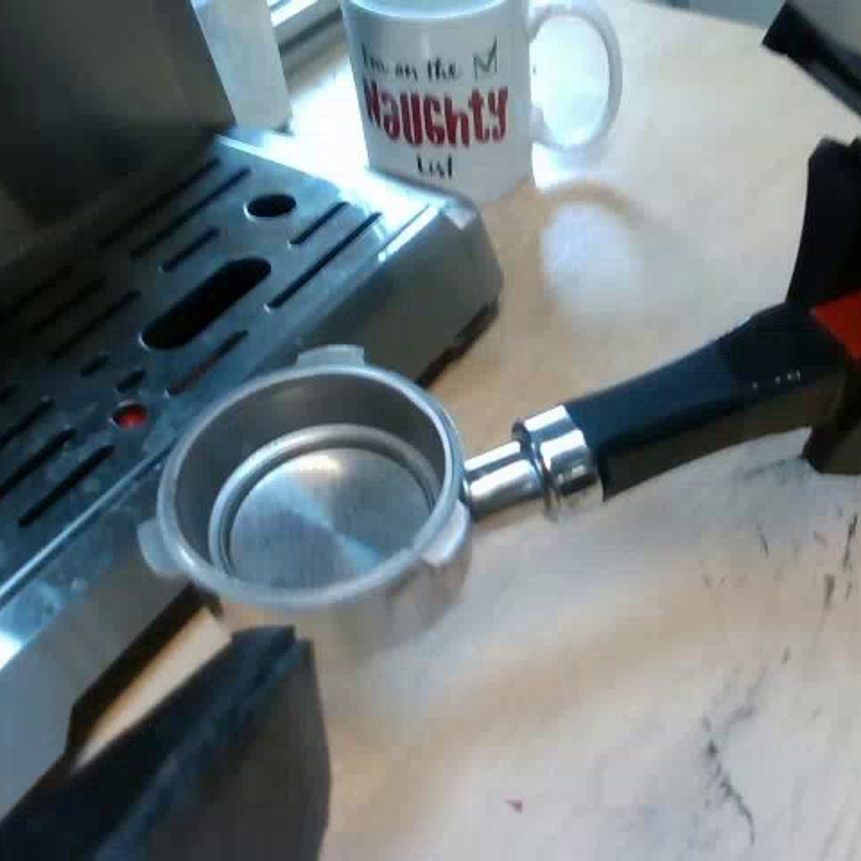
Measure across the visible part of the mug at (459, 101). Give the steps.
Physical size ≈ 12.1 cm
Edges: (359, 101), (619, 101)
Size in pixels = 619 − 359 = 260 px
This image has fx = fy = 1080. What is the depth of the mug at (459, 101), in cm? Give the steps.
Distance = focal length × physical size / size in pixels = 1080 × 12.1 / 260 = 50.3 cm
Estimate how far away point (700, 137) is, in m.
0.564
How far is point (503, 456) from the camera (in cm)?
24.9
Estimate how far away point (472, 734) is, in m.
0.325
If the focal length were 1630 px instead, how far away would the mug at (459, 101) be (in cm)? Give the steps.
Distance = focal length × physical size / size in pixels = 1630 × 12.1 / 260 = 75.9 cm
